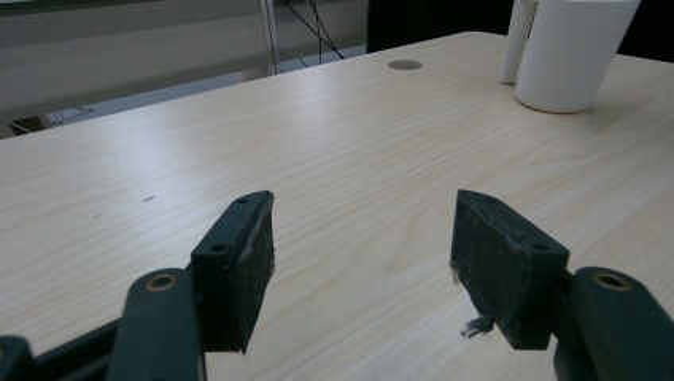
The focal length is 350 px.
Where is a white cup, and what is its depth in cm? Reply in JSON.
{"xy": [573, 51], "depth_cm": 29.5}
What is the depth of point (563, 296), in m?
0.07
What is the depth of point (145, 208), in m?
0.23
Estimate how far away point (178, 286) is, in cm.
6.7
